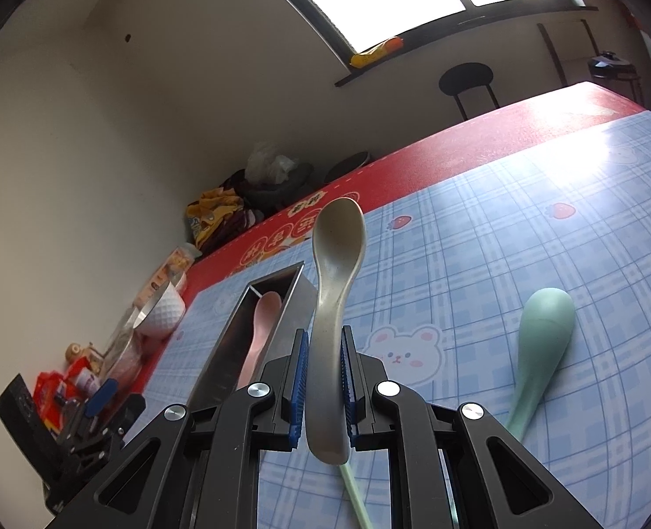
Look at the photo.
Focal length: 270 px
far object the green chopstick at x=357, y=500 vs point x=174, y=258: point x=174, y=258
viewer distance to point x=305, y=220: 49.7 centimeters
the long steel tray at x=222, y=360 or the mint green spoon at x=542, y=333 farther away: the long steel tray
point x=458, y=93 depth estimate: 84.0 centimeters
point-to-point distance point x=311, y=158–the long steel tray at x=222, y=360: 116.1 centimeters
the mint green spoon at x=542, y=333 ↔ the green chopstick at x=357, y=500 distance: 13.8 centimeters
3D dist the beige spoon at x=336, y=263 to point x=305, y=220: 36.3 centimeters
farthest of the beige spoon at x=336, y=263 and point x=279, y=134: point x=279, y=134
